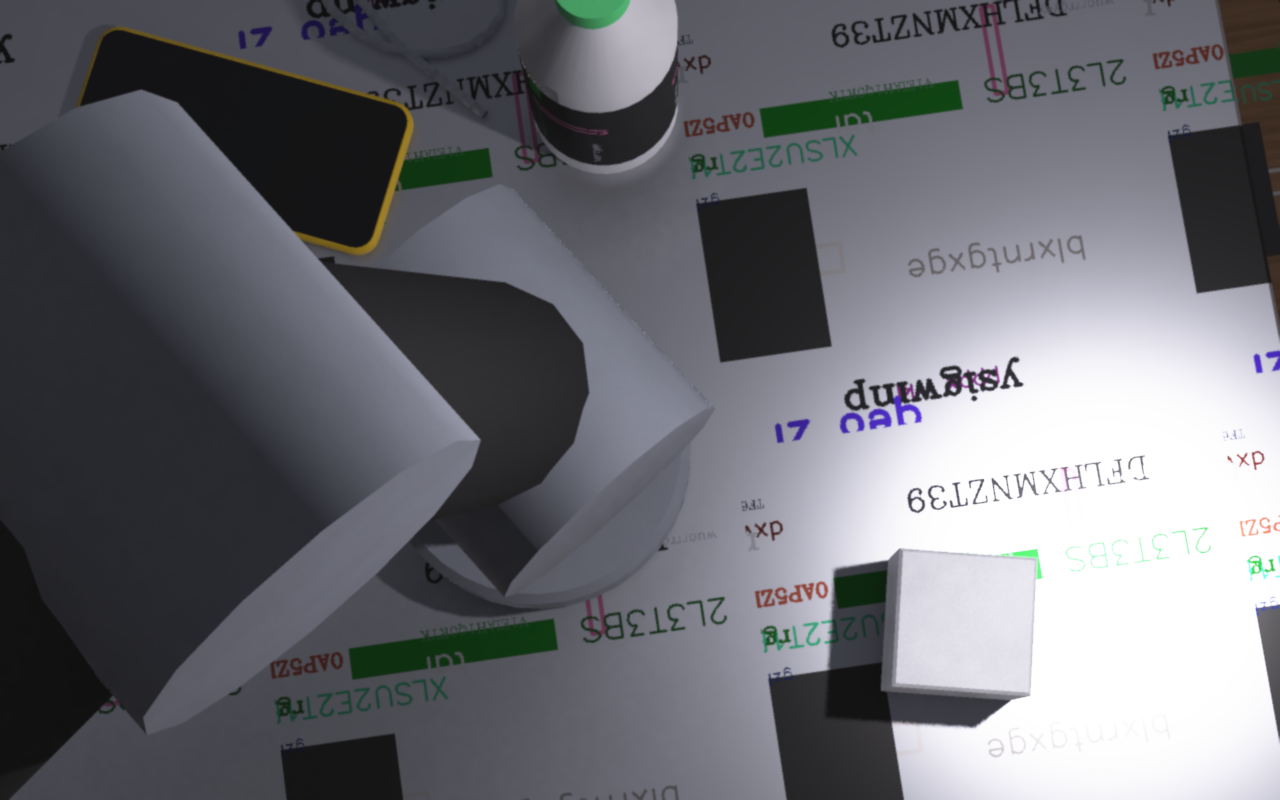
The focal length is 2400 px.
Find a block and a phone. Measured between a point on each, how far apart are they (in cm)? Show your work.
Block: pixel (959, 624), depth ≈ 97.2 cm
Phone: pixel (273, 131), depth ≈ 105.9 cm
Gap across the image ≈ 35.9 cm
Depth gap = 105.9 - 97.2 = 8.7 cm
Distance = √(gap across the image² + depth gap²) = √(35.9² + 8.7²) = 36.9 cm
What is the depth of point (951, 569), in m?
0.98
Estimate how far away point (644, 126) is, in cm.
100.5
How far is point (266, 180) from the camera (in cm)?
105.5
